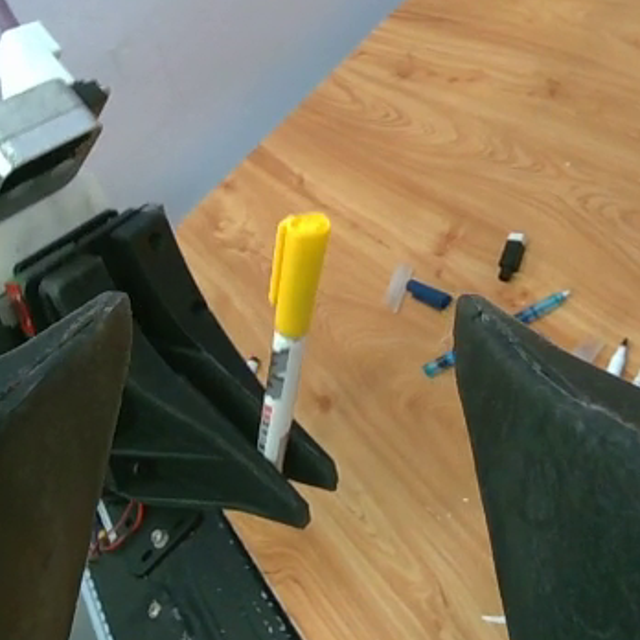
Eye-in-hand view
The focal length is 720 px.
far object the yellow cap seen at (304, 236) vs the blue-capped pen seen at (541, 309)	The blue-capped pen
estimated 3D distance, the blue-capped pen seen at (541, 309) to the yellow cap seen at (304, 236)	37.1 centimetres
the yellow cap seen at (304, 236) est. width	1.4 centimetres
